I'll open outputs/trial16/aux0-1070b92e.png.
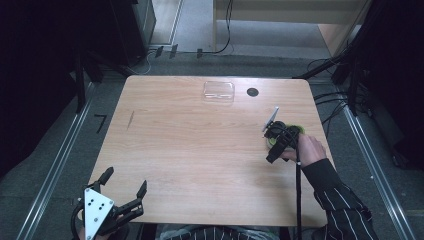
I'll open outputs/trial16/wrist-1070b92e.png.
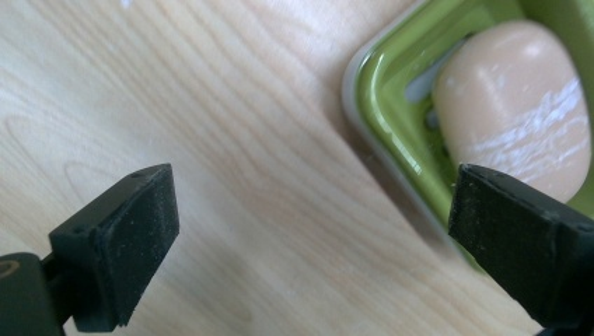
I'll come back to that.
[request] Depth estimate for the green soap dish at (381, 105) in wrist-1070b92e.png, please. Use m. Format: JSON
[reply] {"result_m": 0.111}
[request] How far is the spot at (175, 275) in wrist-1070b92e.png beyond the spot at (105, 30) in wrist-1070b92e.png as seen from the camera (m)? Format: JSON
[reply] {"result_m": 0.033}
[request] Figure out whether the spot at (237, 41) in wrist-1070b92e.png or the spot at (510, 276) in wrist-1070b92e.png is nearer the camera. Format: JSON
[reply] {"result": "spot at (510, 276) in wrist-1070b92e.png"}
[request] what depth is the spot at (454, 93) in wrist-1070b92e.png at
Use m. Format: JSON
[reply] {"result_m": 0.122}
